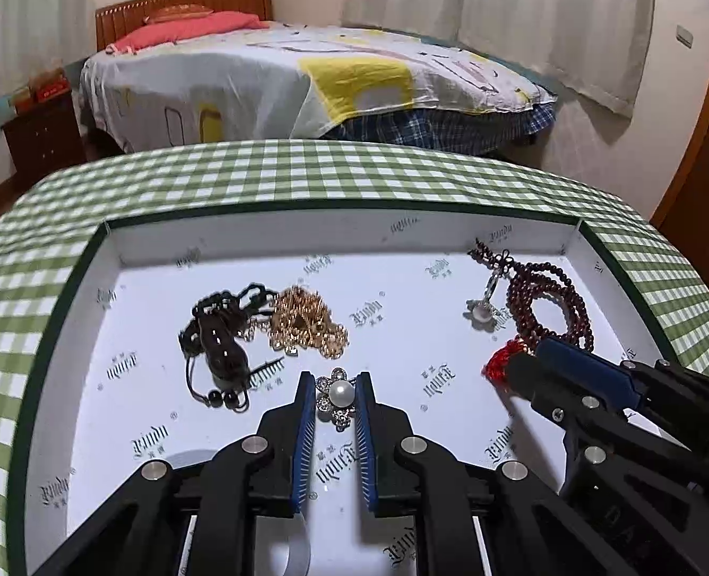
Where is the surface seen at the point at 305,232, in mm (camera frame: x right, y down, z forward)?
(-27, -31, 180)

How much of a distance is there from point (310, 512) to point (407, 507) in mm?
56

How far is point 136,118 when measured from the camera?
2.374 feet

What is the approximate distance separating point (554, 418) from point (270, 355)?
0.396ft

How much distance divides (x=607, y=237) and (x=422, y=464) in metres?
0.351

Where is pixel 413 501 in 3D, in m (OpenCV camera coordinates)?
(0.014, 0.048, 0.061)

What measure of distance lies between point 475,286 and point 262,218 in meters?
0.129

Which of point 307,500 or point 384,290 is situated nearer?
point 307,500

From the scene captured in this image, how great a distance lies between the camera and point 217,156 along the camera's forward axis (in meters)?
0.314

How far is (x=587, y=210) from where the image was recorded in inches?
13.42

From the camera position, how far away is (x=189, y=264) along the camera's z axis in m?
0.173

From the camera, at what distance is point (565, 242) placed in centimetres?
22.0

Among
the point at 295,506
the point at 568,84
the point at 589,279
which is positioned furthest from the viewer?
the point at 568,84

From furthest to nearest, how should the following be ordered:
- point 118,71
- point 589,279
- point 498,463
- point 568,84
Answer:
point 568,84 → point 118,71 → point 589,279 → point 498,463

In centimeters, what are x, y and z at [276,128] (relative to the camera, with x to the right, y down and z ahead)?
(-9.8, -20.9, 38.1)

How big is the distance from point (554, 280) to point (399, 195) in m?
0.145

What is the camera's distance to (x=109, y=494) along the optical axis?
83 millimetres

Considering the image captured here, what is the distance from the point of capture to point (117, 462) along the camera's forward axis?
0.094 metres

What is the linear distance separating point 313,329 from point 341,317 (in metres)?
0.016

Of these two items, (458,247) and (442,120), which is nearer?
(458,247)

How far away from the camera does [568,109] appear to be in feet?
3.760

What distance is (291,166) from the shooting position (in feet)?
1.004
